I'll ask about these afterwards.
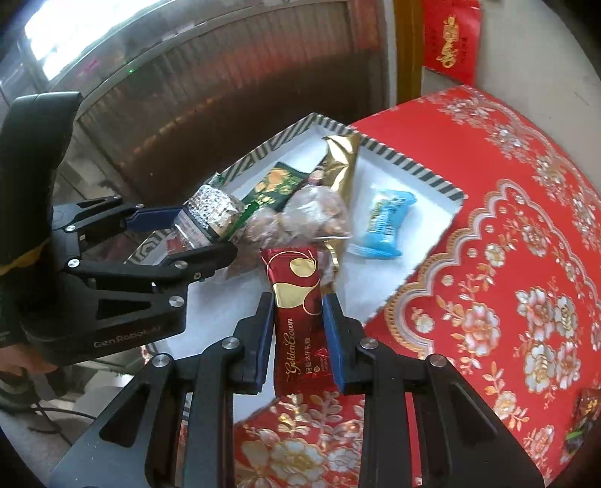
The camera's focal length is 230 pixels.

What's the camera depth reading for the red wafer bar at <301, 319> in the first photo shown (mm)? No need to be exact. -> 115 mm
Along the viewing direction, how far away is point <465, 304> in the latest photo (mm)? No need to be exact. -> 165 mm
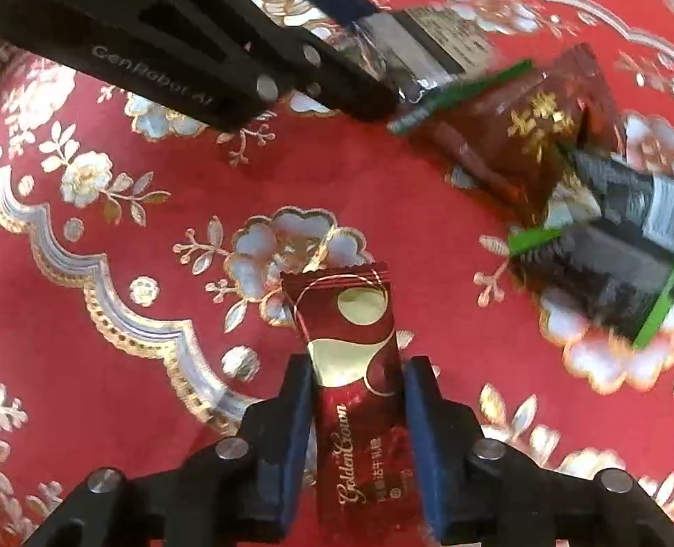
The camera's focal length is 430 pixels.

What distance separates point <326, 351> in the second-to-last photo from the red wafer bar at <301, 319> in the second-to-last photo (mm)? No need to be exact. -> 22 mm
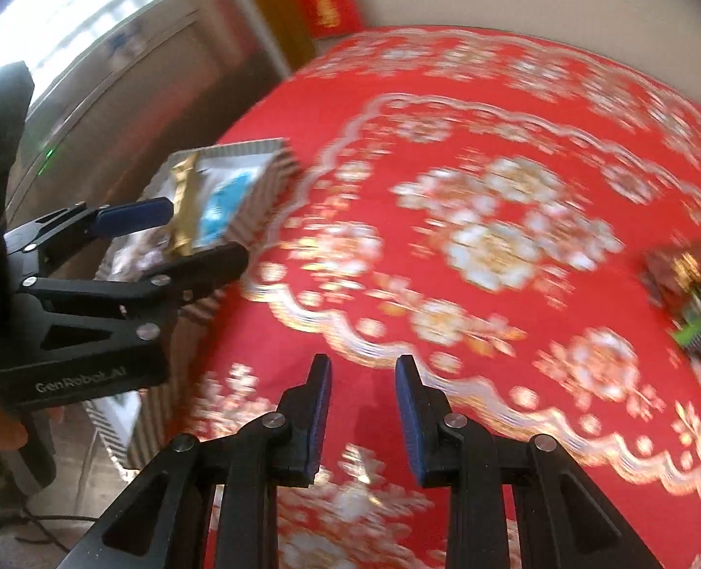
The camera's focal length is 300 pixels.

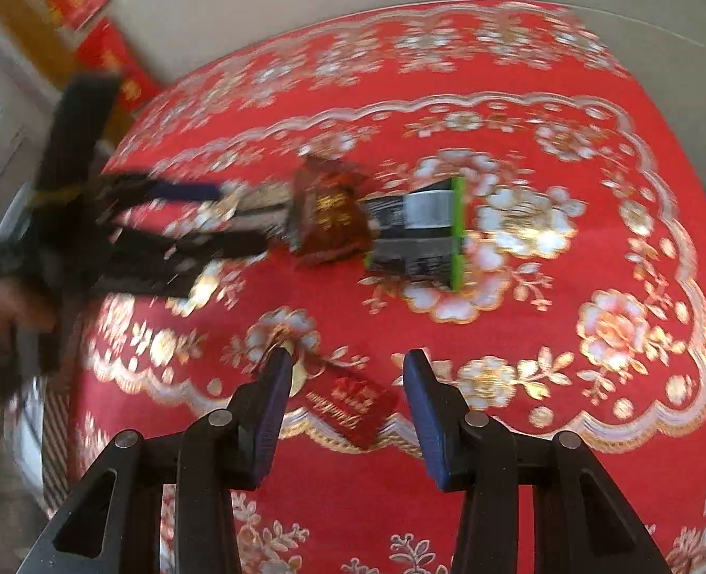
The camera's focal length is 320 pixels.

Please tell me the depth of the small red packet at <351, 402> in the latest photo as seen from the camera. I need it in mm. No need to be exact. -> 164 mm
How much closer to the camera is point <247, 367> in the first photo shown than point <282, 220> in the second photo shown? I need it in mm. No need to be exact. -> 80 mm
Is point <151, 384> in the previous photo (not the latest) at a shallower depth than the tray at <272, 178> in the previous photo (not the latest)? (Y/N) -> Y
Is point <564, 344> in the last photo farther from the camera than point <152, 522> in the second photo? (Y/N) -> Y
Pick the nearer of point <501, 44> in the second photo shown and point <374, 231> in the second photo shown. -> point <374, 231> in the second photo shown
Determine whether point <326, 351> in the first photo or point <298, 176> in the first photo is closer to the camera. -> point <326, 351> in the first photo
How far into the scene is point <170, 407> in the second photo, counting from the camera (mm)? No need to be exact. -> 133 mm
